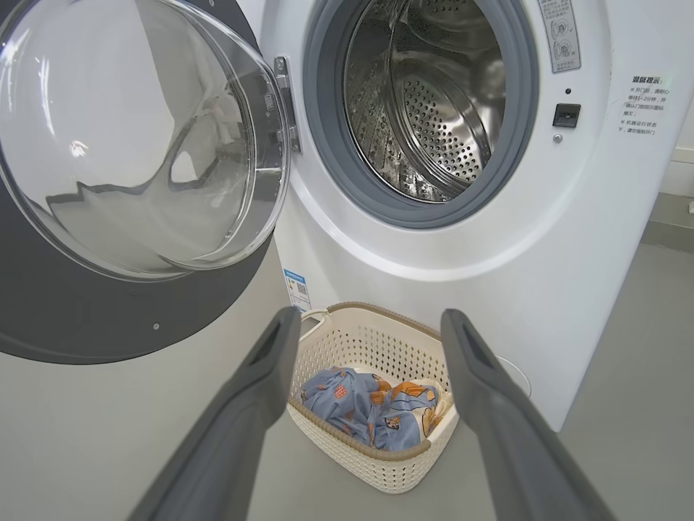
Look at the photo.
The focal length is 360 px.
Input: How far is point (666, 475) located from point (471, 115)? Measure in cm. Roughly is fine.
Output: approx. 63 cm
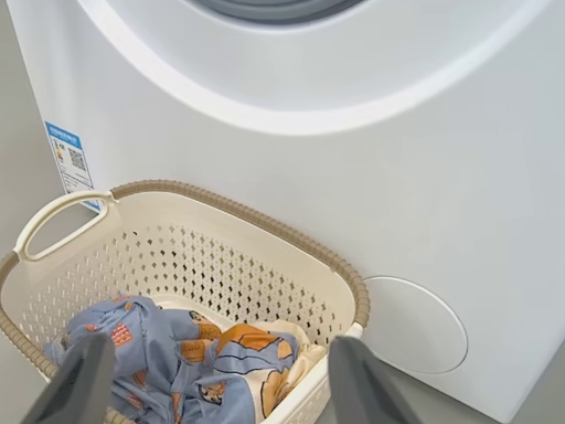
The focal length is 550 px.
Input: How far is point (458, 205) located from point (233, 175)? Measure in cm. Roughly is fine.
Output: approx. 19 cm
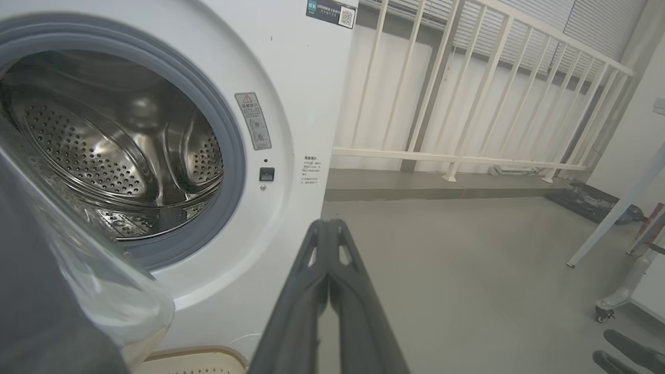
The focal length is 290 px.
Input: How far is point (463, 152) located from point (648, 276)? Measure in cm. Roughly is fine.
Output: approx. 85 cm
